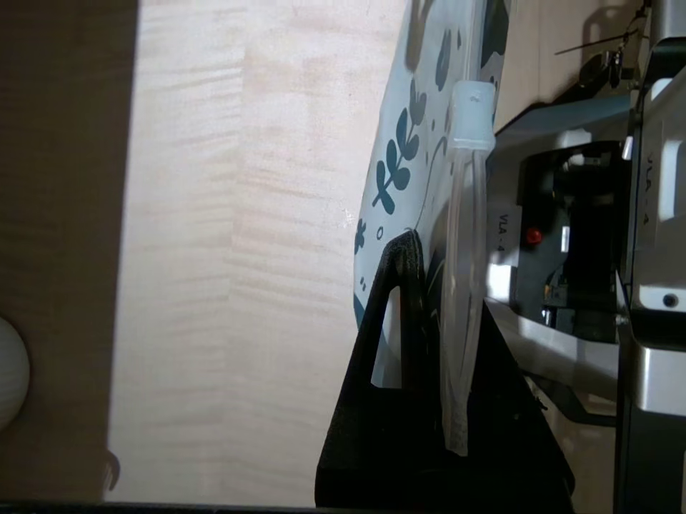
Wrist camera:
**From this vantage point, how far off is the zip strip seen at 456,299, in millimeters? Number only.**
74

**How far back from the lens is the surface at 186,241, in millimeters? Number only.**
314

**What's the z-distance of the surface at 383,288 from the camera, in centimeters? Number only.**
11.1

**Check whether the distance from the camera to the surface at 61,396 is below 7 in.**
no

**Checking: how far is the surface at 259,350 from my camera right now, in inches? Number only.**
11.7

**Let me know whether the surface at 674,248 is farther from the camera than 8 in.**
yes

